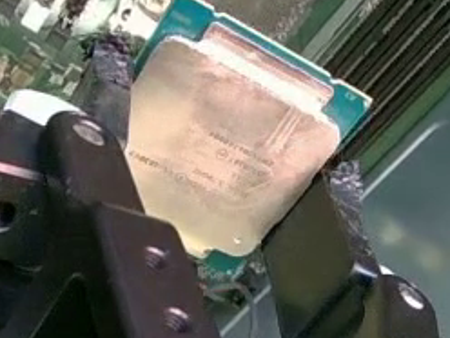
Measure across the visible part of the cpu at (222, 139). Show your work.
Actual size ≈ 4.2 cm
Edge pixels: (130, 83), (304, 189)
Apparent size = √((304 − 130)² + (189 − 83)²) = 204 px
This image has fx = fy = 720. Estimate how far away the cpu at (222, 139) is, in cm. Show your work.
Depth = focal length × actual size / apparent size = 720 × 4.2 / 204 = 14.8 cm
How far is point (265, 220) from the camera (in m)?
0.154
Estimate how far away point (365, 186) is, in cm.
29.8
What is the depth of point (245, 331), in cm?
32.7
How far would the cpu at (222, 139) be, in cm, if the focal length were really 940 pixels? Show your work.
Depth = focal length × actual size / apparent size = 940 × 4.2 / 204 = 19.4 cm
